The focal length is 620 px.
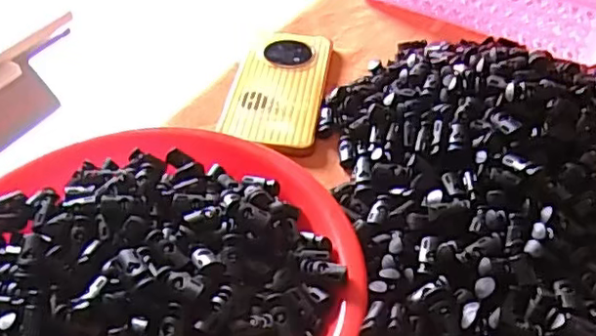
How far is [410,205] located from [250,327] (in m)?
0.144

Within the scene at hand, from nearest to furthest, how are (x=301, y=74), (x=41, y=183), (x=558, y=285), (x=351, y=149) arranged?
(x=558, y=285) < (x=41, y=183) < (x=351, y=149) < (x=301, y=74)

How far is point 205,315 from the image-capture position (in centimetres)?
32.0

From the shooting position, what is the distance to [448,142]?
43.2 cm

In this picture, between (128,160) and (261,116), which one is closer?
(128,160)

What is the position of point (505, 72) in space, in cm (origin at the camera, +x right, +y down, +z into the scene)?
(14.7, -6.7, 43.8)

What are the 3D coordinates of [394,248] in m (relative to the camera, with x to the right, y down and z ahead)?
(0.059, 0.049, 0.379)

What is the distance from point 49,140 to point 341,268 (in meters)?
0.461

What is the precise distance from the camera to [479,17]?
58.8cm

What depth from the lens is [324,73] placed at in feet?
1.772

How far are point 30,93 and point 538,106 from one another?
0.519 metres

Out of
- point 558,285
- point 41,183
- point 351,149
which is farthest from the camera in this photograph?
point 351,149

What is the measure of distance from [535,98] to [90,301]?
12.16 inches

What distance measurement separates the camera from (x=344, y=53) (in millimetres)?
583

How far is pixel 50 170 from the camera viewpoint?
0.434m

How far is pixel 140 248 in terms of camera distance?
1.147ft

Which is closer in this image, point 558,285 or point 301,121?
point 558,285

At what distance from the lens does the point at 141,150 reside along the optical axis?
0.445 metres

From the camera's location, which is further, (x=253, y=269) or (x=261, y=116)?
(x=261, y=116)

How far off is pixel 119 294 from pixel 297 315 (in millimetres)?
98

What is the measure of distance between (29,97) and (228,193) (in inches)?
14.53

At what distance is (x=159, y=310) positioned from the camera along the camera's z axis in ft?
1.064

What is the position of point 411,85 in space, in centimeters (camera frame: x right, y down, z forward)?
(9.0, -6.5, 49.0)
